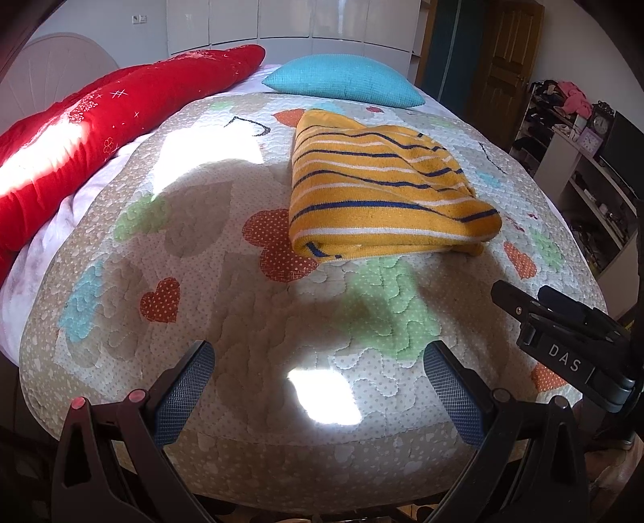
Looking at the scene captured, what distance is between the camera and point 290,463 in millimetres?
124

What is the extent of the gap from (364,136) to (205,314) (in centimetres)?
24.1

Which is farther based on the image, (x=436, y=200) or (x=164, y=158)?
(x=164, y=158)

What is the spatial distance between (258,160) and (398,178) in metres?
0.209

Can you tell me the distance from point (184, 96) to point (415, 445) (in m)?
0.815

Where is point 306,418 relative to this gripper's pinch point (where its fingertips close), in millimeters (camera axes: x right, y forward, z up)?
(-8, 10, -61)

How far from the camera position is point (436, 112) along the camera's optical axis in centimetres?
64.9

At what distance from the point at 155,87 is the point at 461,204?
666 mm

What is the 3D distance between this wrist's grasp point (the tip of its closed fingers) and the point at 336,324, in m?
0.051

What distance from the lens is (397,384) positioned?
0.510ft

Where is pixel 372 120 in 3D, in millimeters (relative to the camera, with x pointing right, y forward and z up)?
(117, 465, 328)

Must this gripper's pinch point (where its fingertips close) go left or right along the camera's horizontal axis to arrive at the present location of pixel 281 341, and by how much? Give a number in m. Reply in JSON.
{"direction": "left", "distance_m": 0.027}

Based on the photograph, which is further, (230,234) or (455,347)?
(230,234)

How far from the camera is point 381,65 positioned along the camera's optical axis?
20.10 inches

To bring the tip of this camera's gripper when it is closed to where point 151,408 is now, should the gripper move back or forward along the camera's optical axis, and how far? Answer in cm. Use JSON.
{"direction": "back", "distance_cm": 7.3}

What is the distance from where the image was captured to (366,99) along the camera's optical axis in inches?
21.17

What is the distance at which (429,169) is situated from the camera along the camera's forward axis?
0.240 metres

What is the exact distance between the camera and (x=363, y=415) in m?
0.143

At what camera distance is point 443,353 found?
0.312ft

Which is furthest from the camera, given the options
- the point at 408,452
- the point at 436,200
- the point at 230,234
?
the point at 230,234

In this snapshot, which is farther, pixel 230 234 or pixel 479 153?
pixel 479 153

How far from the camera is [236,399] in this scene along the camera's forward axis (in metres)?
0.141

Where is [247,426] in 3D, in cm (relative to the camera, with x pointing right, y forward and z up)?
(-4.6, 13.2, -10.1)

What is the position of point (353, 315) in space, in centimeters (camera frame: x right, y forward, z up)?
(2.6, 18.5, -3.5)

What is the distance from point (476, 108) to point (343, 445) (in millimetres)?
3386

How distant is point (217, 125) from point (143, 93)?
0.745ft

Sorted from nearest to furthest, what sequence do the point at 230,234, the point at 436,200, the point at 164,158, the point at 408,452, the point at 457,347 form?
the point at 408,452
the point at 457,347
the point at 436,200
the point at 230,234
the point at 164,158
